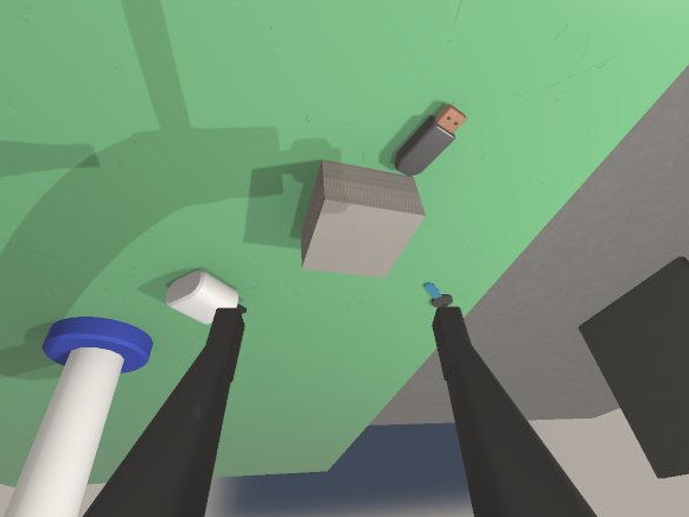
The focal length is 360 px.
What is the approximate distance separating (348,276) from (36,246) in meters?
0.228

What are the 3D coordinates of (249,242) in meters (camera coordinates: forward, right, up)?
(0.266, -0.070, 0.012)

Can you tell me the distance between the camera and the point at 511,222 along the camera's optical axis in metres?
0.272

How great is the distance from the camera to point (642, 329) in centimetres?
222.2

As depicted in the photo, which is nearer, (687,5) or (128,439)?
(687,5)

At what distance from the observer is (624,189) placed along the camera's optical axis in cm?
159.5

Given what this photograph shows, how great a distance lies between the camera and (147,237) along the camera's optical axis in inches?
9.96

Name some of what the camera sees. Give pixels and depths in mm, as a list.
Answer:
- key (438, 297): 344 mm
- block (358, 219): 207 mm
- plug (428, 141): 198 mm

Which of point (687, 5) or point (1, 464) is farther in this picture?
point (1, 464)

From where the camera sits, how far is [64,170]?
20.5 cm

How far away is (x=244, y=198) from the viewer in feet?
0.762

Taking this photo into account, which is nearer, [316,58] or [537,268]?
[316,58]

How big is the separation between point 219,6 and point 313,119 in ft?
0.208

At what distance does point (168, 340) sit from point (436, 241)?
0.289m

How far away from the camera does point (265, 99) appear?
0.182m

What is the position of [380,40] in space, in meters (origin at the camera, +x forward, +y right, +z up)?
(0.166, 0.016, 0.099)

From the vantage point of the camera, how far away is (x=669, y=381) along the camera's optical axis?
2.058 meters

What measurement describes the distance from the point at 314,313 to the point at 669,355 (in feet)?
8.434
